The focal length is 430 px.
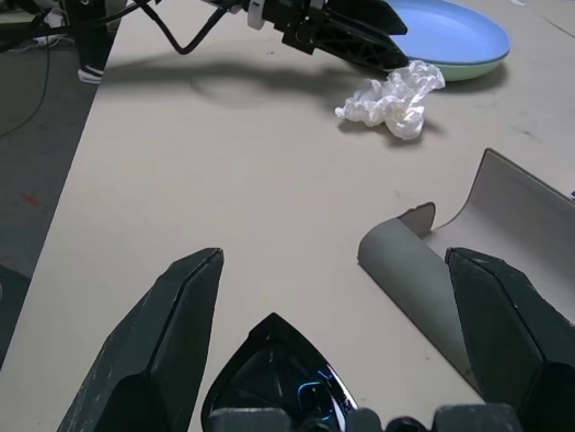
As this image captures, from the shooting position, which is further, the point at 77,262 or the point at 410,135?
the point at 410,135

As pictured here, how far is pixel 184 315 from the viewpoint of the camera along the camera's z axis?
9.4cm

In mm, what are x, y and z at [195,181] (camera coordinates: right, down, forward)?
(-58, -22, 273)

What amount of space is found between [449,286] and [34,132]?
6.148 feet

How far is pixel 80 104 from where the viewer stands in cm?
188.3

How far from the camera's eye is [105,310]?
196mm

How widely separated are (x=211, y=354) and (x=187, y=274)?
0.315 ft

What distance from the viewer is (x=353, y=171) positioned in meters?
0.30

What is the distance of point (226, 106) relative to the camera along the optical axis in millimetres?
349

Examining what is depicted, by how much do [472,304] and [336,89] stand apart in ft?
1.04

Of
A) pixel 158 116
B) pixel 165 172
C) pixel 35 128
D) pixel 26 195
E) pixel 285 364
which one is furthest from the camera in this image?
pixel 35 128

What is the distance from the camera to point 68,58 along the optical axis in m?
2.21

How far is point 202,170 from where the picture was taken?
28.2 centimetres

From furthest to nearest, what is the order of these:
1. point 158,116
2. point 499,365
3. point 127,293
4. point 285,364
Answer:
point 158,116, point 127,293, point 285,364, point 499,365

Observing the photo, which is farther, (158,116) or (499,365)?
(158,116)

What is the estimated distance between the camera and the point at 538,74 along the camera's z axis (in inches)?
18.61

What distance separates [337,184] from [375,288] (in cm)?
8.7

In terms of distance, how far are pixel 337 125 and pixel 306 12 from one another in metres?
0.09

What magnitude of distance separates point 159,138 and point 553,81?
0.42m

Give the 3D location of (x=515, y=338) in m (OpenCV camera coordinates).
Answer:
(0.046, 0.025, 0.085)

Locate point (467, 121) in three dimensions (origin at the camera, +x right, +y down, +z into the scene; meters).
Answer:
(0.155, -0.082, 0.373)

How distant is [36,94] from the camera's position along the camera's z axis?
1.91 metres
